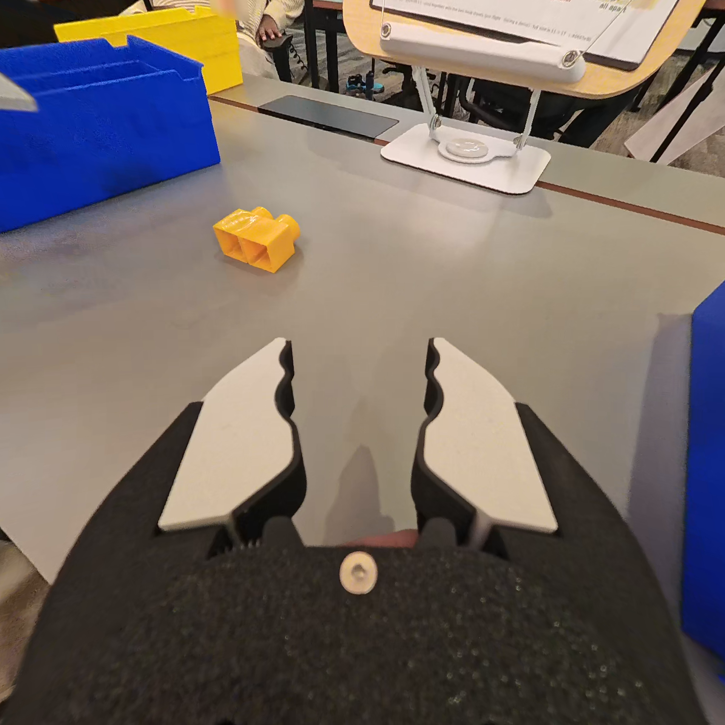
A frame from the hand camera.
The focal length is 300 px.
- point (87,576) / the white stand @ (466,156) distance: 552mm
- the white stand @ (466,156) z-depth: 442mm
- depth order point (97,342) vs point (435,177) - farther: point (435,177)
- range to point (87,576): 52mm
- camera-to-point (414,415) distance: 215mm
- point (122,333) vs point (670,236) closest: point (122,333)
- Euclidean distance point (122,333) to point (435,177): 418mm
